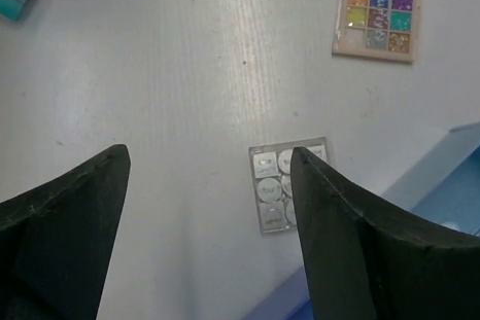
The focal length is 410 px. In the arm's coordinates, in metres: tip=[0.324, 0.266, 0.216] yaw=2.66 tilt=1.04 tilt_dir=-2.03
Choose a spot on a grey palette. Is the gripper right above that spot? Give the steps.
Grey palette: pixel (281, 185)
Spot straight below the gripper: (226, 166)
Offset right in the picture ≈ 0.047 m
Offset up in the picture ≈ -0.016 m
Picture right, in the arm's axes = (cos(yaw), sin(yaw)) = (cos(2.66), sin(2.66)) = (-0.886, 0.463)
Picture up, in the arm's axes = (-sin(yaw), cos(yaw)) = (-0.463, -0.886)
Move = offset right × picture right + offset up × picture up = 0.047 × (-0.886, 0.463) + (-0.016) × (-0.463, -0.886) = (-0.034, 0.036) m
Goal = tip + move = (0.324, 0.266) + (-0.034, 0.036) = (0.290, 0.302) m
Length of the move = √((-0.034)² + 0.036²) = 0.050 m
Lined up (within 0.02 m)? 0.050 ≥ 0.02, so no
